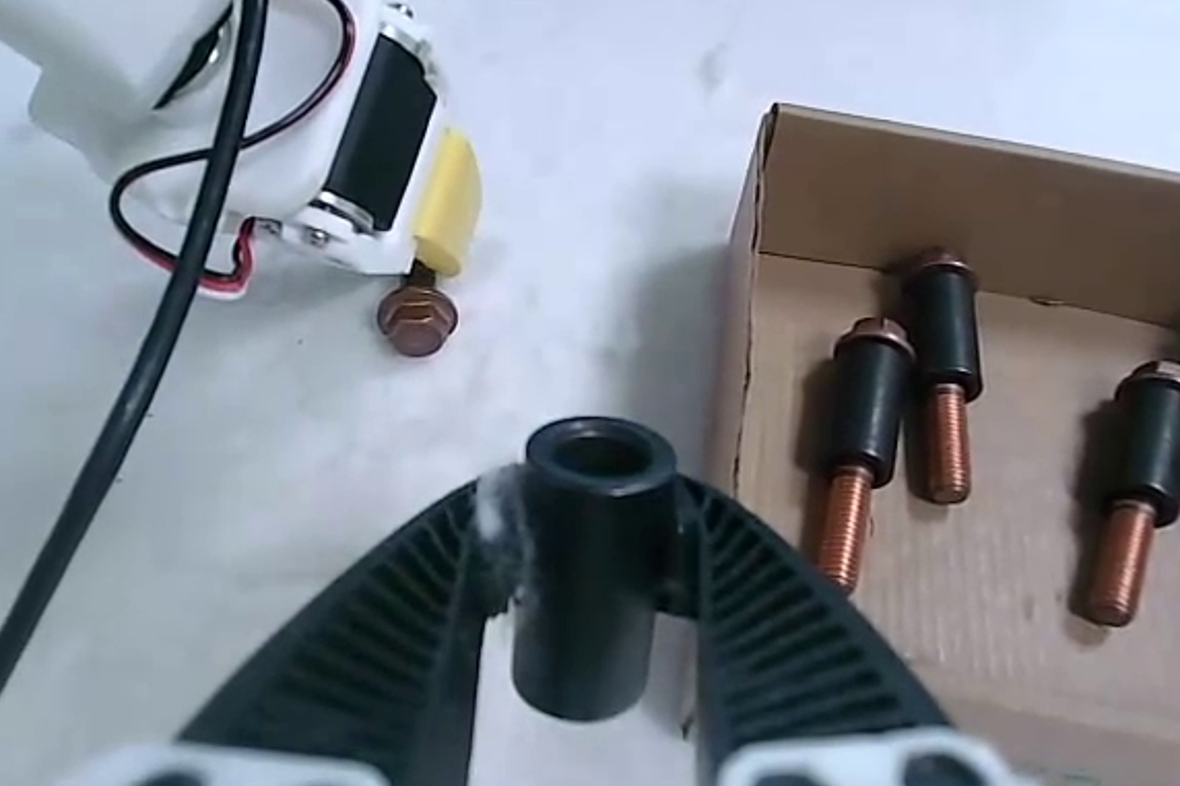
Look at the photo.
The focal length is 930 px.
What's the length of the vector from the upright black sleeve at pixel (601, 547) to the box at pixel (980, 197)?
174 mm
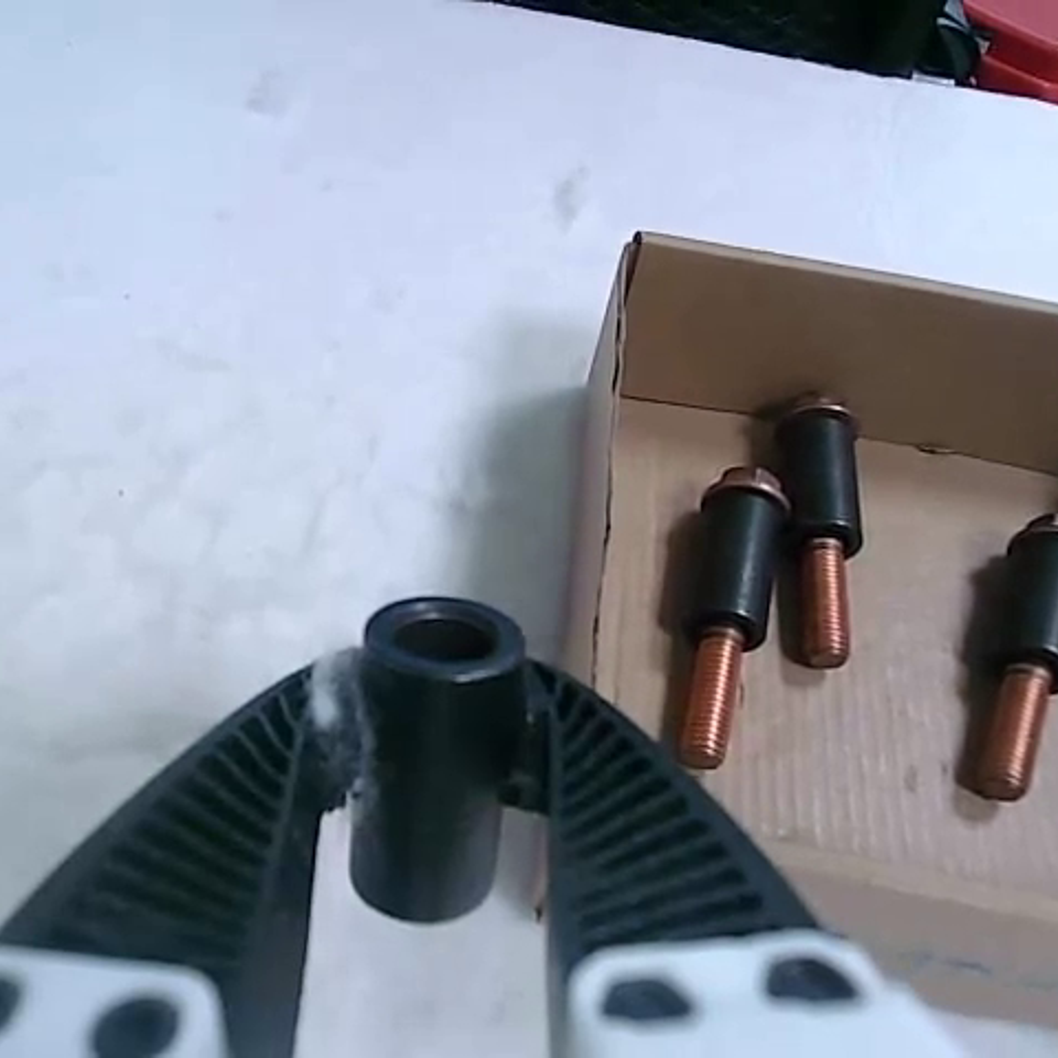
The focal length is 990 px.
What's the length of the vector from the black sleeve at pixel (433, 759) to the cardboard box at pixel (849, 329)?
171 mm
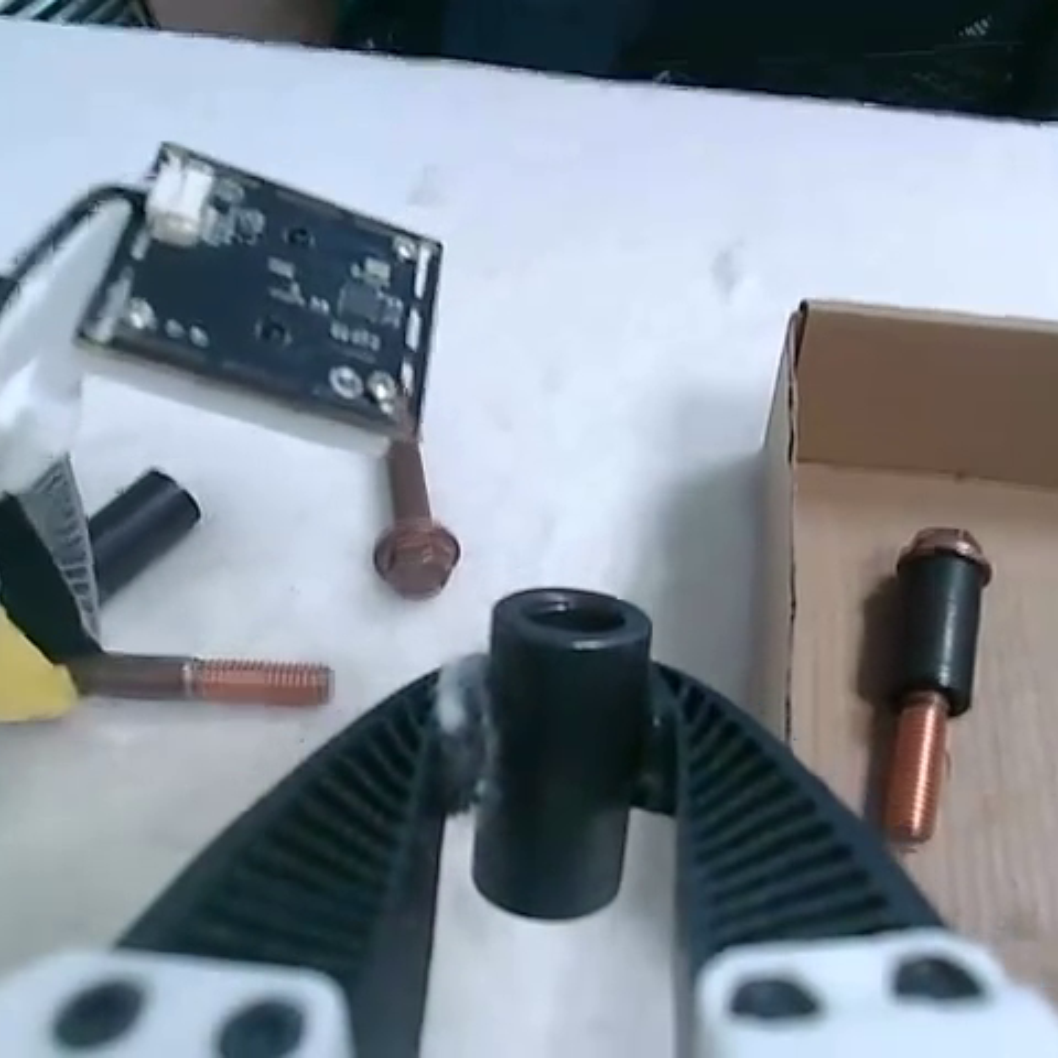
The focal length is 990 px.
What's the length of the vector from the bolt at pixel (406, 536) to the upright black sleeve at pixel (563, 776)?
130 mm
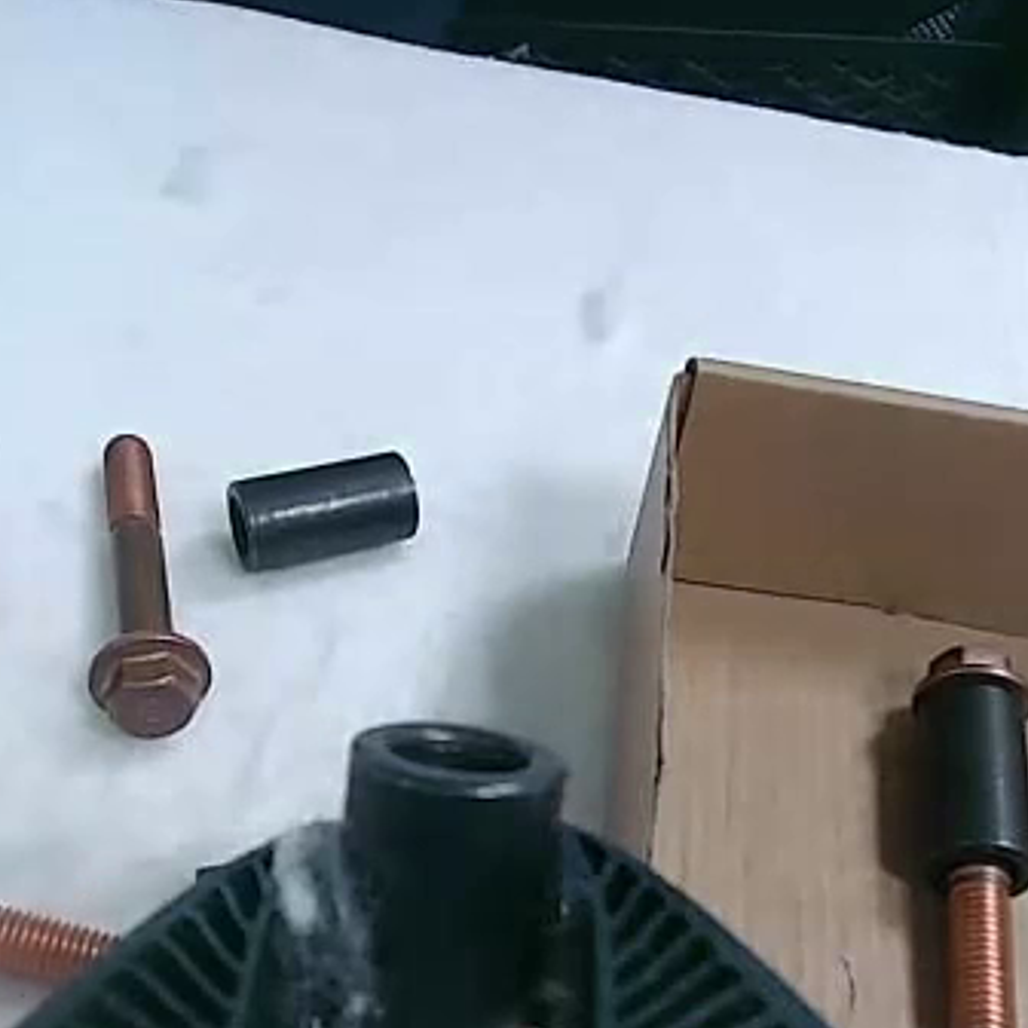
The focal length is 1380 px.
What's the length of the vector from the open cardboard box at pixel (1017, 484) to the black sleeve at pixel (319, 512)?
130 mm
